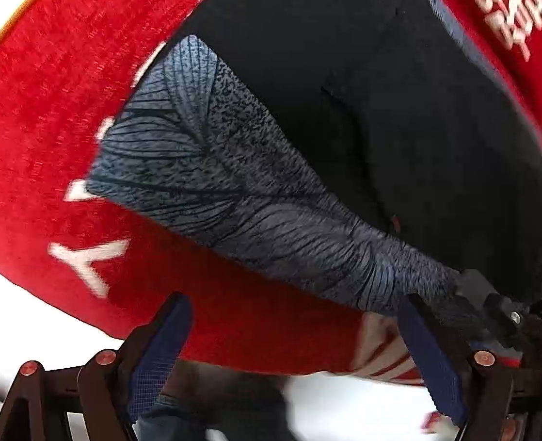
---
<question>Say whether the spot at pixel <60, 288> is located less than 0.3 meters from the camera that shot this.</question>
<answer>yes</answer>
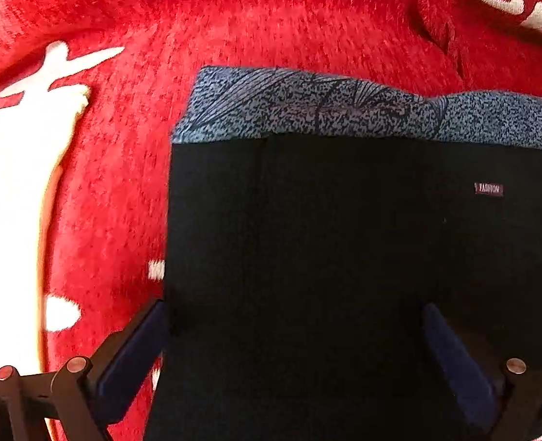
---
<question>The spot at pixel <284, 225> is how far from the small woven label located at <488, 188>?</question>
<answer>A straight line from the small woven label located at <488, 188> to the spot at pixel <284, 225> would be 0.103 meters long.</answer>
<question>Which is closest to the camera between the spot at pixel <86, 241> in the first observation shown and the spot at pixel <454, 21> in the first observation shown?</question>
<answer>Of the spot at pixel <86, 241> in the first observation shown and the spot at pixel <454, 21> in the first observation shown, the camera is closer to the spot at pixel <86, 241> in the first observation shown.</answer>
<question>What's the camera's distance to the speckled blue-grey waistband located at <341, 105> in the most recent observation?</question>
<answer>The speckled blue-grey waistband located at <341, 105> in the most recent observation sits 0.136 meters from the camera.</answer>
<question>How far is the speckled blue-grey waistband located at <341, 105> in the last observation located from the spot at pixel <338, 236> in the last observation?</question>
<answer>The spot at pixel <338, 236> in the last observation lies at a distance from the speckled blue-grey waistband located at <341, 105> in the last observation of about 0.065 meters.</answer>
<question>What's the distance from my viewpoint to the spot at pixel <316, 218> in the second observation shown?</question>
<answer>By my estimate, the spot at pixel <316, 218> in the second observation shown is 0.122 meters from the camera.</answer>
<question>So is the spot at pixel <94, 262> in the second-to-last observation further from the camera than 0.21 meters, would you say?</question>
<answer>no</answer>
